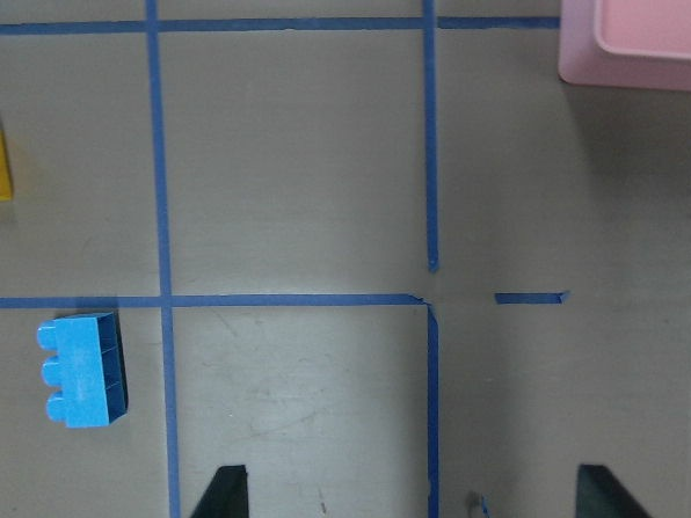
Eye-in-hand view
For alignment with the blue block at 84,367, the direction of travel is left.
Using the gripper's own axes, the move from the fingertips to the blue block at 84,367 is 26.3 cm left, 5.1 cm down and 29.4 cm forward.
